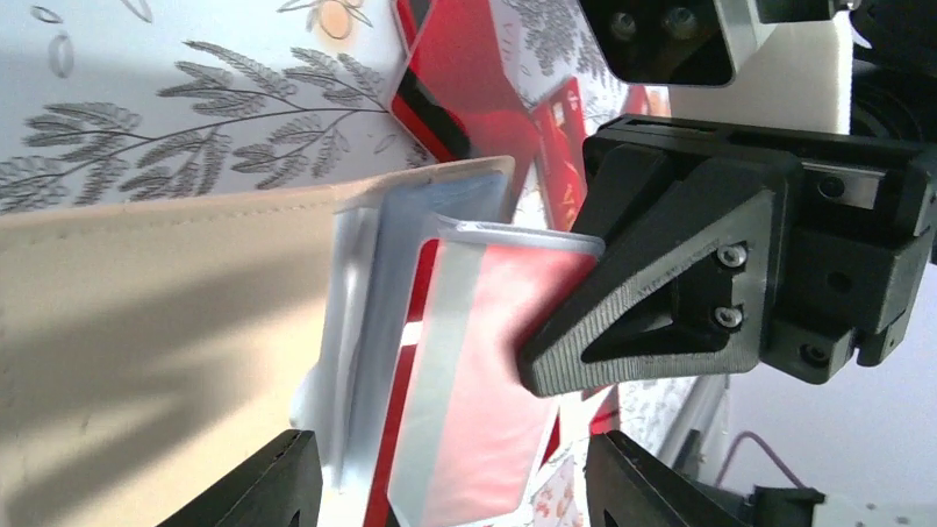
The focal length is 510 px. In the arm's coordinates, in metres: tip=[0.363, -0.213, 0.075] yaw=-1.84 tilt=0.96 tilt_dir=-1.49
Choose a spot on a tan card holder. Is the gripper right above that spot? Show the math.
Tan card holder: at (141, 306)
Where the gripper would land: (269, 387)
Offset right in the image ≈ -0.029 m
Offset up in the image ≈ 0.027 m
Image right, in the arm's axes = (cos(yaw), sin(yaw)) = (cos(-1.84), sin(-1.84)) = (-0.266, -0.964)
Image up, in the arm's axes = (-sin(yaw), cos(yaw)) = (0.964, -0.266)
Move = offset right * image right + offset up * image up = -0.029 * (-0.266, -0.964) + 0.027 * (0.964, -0.266) = (0.034, 0.021) m
Goal = tip + move = (0.363, -0.213) + (0.034, 0.021) = (0.397, -0.192) m
Distance to move = sqrt(0.034^2 + 0.021^2) = 0.040 m
Lined up (within 0.02 m)? 0.040 >= 0.02, so no
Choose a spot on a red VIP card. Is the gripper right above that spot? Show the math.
Red VIP card: at (558, 113)
Where the gripper would land: (269, 387)
Offset right in the image ≈ 0.170 m
Offset up in the image ≈ 0.090 m
Image right, in the arm's axes = (cos(yaw), sin(yaw)) = (cos(-1.84), sin(-1.84)) = (-0.266, -0.964)
Image up, in the arm's axes = (-sin(yaw), cos(yaw)) = (0.964, -0.266)
Move = offset right * image right + offset up * image up = 0.170 * (-0.266, -0.964) + 0.090 * (0.964, -0.266) = (0.042, -0.188) m
Goal = tip + move = (0.363, -0.213) + (0.042, -0.188) = (0.405, -0.401) m
Distance to move = sqrt(0.042^2 + (-0.188)^2) = 0.193 m
Lined up (within 0.02 m)? 0.193 >= 0.02, so no
